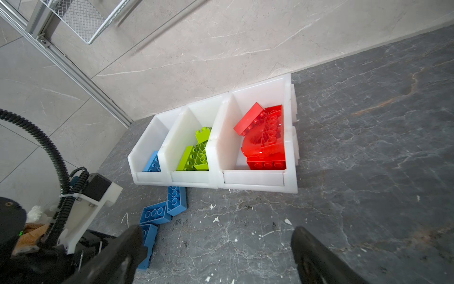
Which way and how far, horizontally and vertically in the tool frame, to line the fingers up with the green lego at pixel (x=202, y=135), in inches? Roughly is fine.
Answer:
In the end effector's frame, pointing the fingers straight at the green lego at pixel (x=202, y=135) calls for a shift of 1 in left and 2 in down.
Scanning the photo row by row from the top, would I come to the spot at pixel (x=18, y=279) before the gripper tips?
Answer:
No.
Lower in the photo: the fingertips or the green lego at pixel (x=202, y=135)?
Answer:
In the photo, the fingertips appear lower than the green lego at pixel (x=202, y=135).
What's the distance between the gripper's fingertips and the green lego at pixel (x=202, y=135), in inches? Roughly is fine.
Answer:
About 10 in from the green lego at pixel (x=202, y=135).
